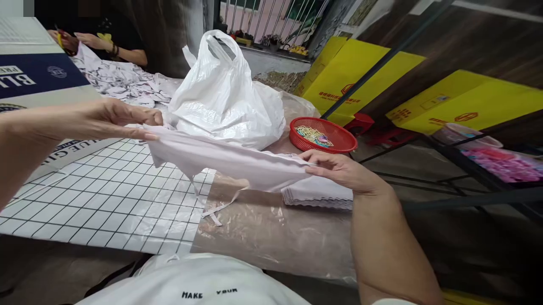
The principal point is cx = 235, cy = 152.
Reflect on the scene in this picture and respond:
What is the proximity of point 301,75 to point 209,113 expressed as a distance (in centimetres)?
185.8

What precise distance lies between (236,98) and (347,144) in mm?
611

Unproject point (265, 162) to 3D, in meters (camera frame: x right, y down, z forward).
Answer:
(0.051, 0.023, 0.229)

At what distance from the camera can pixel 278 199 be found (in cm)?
44.4

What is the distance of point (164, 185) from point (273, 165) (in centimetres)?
35.5

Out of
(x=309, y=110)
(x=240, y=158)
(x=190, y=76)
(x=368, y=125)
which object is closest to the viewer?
(x=240, y=158)

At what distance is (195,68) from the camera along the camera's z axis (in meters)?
0.345

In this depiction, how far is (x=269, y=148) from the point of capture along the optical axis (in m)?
0.615

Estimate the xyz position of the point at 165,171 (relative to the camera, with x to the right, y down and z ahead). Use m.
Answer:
(-0.234, 0.084, 0.455)

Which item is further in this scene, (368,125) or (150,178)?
(368,125)

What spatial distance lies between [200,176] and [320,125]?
87.7 cm

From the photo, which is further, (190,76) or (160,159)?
(190,76)

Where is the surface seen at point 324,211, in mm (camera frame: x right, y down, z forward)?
(296, 259, 447)

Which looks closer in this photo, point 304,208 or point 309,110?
point 304,208

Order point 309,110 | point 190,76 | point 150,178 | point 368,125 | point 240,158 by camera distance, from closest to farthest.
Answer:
1. point 240,158
2. point 190,76
3. point 150,178
4. point 309,110
5. point 368,125

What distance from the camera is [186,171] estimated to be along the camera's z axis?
0.307 metres

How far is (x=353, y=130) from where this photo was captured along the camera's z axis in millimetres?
2096

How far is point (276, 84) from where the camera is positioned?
177.5 cm

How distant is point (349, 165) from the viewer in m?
0.226

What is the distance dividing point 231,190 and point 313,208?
28.3cm

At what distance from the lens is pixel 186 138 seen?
19.5cm

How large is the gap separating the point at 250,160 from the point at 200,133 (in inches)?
10.49

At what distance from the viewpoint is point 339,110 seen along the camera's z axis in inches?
60.19
